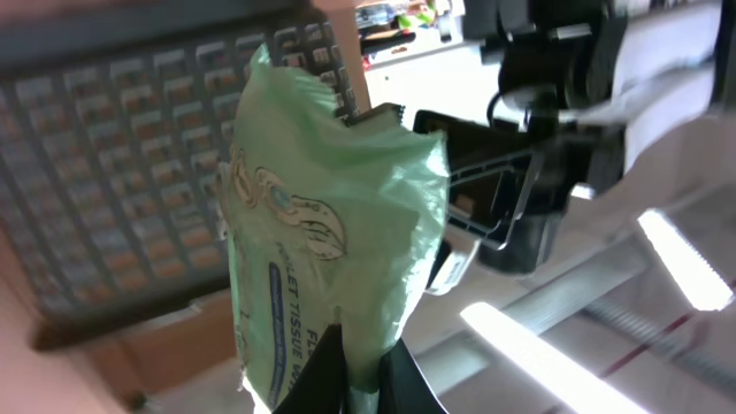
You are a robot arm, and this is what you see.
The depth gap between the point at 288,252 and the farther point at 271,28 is 24.4 cm.
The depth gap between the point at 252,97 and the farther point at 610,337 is 241.1 cm.
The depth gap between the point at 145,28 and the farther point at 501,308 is 238.5 cm.
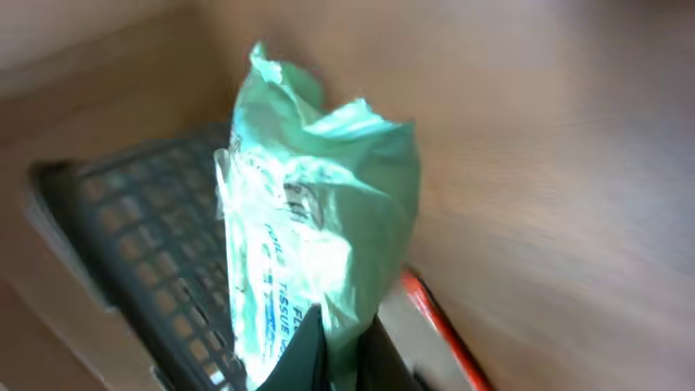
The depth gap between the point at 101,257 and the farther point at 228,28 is 19.8 cm.
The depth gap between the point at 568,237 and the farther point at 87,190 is 22.0 cm.
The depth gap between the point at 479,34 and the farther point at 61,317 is 64.0 cm.
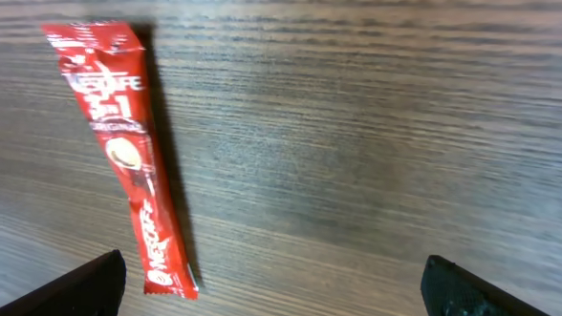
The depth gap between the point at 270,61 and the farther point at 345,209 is 2.3 cm.
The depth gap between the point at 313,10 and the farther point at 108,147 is 4.0 cm.
